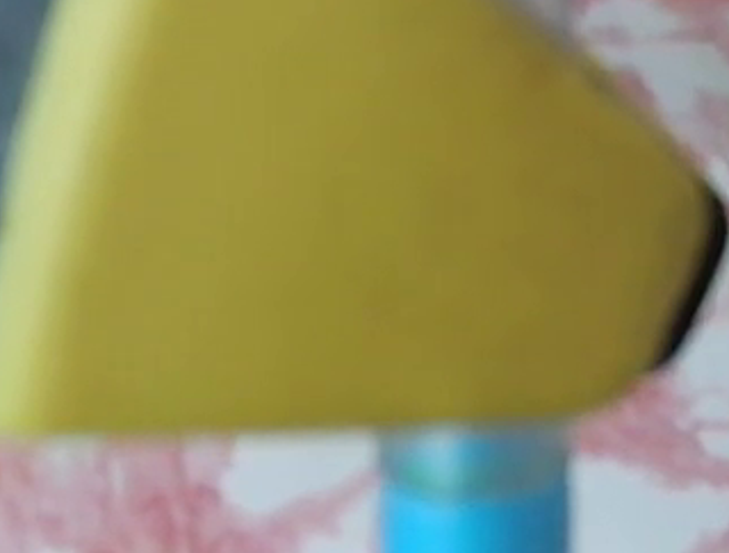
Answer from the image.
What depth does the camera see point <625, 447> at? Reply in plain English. The distance between the lens and point <625, 447> is 0.265 m.
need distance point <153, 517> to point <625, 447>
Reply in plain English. Measured in 3D, the distance from point <153, 517> to point <625, 447> is 0.173 m.
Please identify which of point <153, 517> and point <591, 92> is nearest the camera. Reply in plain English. Of the two, point <153, 517> and point <591, 92>, the one nearest the camera is point <591, 92>.
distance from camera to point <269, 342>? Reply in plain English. Looking through the camera, point <269, 342> is about 0.045 m away.
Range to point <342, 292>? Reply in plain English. From the look of it, point <342, 292> is 0.045 m from the camera.
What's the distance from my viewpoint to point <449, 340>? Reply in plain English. Point <449, 340> is at a depth of 0.048 m.
